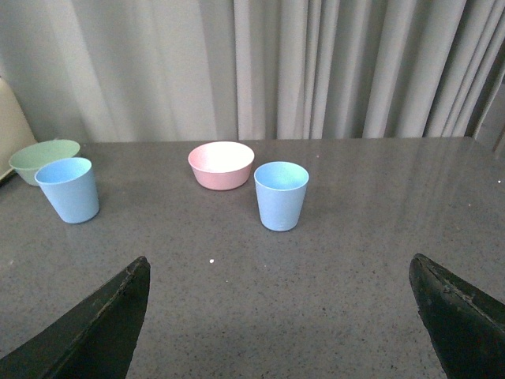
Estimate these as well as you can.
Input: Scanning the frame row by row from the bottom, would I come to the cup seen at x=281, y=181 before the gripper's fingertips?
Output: No.
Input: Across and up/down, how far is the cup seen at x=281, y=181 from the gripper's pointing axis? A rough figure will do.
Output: Move the gripper 1 inch right and 6 inches down.
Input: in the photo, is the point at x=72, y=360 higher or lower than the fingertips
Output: The point at x=72, y=360 is lower in the photo.
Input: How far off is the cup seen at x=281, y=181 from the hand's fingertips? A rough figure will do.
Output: 15 inches from the fingertips.
